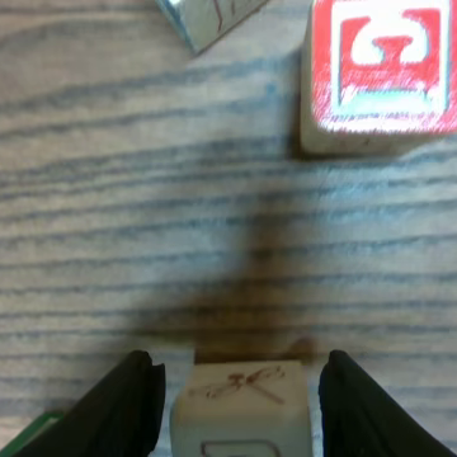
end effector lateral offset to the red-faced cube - 32 mm right
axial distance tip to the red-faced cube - 17 mm
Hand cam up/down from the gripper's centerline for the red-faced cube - up
